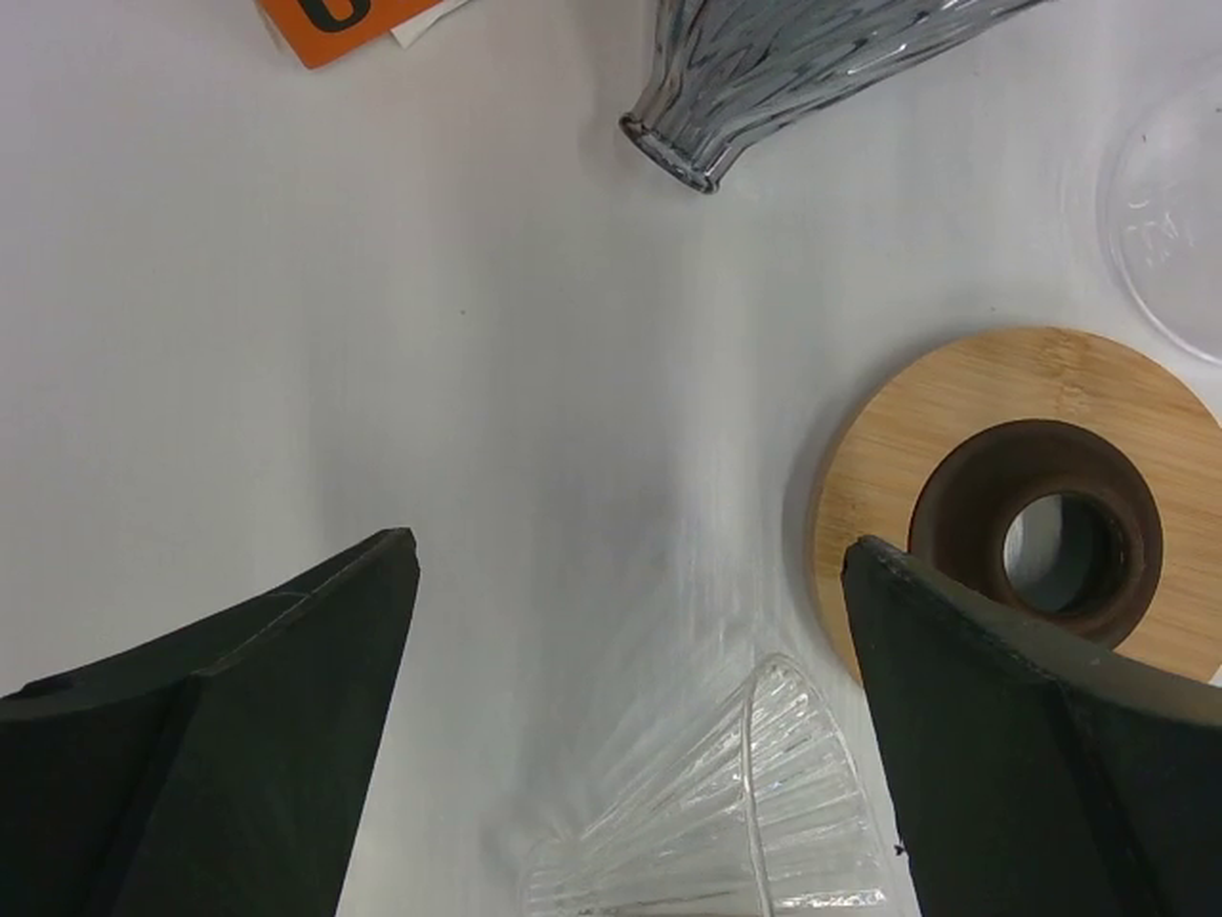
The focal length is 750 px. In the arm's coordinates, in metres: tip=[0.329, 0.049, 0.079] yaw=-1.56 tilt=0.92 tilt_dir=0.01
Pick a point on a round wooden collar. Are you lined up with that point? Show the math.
Round wooden collar: at (999, 421)
Where the gripper would land if lowered vertically: (627, 538)
Gap right in the picture: about 0.100 m
Gap up in the picture: about 0.032 m
Picture right, in the arm's axes = (cos(yaw), sin(yaw)) = (cos(-1.56), sin(-1.56)) = (0.011, -1.000)
Picture up, in the arm's axes = (-sin(yaw), cos(yaw)) = (1.000, 0.011)
Move = gap right * picture right + gap up * picture up = 0.100 * (0.011, -1.000) + 0.032 * (1.000, 0.011) = (0.033, -0.100) m
Target = tip + move = (0.329, 0.049) + (0.033, -0.100) = (0.362, -0.051) m
Length of the move = sqrt(0.033^2 + (-0.100)^2) = 0.105 m
Lined up (within 0.02 m)? 0.105 >= 0.02, so no
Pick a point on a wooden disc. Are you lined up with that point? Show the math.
Wooden disc: at (990, 381)
Where the gripper would land if lowered vertically: (627, 538)
Gap right in the picture: about 0.097 m
Gap up in the picture: about 0.042 m
Picture right, in the arm's axes = (cos(yaw), sin(yaw)) = (cos(-1.56), sin(-1.56)) = (0.011, -1.000)
Picture up, in the arm's axes = (-sin(yaw), cos(yaw)) = (1.000, 0.011)
Move = gap right * picture right + gap up * picture up = 0.097 * (0.011, -1.000) + 0.042 * (1.000, 0.011) = (0.043, -0.097) m
Target = tip + move = (0.329, 0.049) + (0.043, -0.097) = (0.372, -0.048) m
Length of the move = sqrt(0.043^2 + (-0.097)^2) = 0.106 m
Lined up (within 0.02 m)? 0.106 >= 0.02, so no
